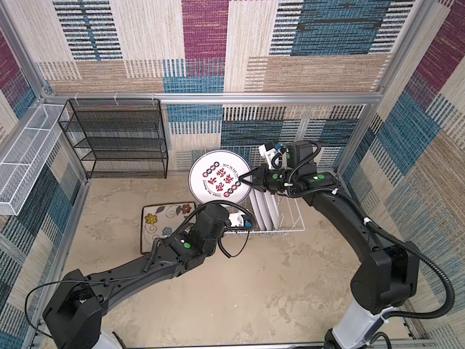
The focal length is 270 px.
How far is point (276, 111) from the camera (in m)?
1.045
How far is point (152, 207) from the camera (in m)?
1.062
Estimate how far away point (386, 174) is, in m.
0.956
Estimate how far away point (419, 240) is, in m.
0.821
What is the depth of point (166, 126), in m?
1.085
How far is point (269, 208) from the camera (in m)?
0.899
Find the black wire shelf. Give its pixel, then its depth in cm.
(117, 138), 112.1 cm
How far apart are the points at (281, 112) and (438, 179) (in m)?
0.541
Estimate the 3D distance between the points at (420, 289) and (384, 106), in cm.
63.1
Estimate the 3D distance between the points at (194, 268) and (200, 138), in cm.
67.3
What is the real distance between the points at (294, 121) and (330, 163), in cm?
32.1
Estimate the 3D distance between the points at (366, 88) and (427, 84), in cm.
21.3
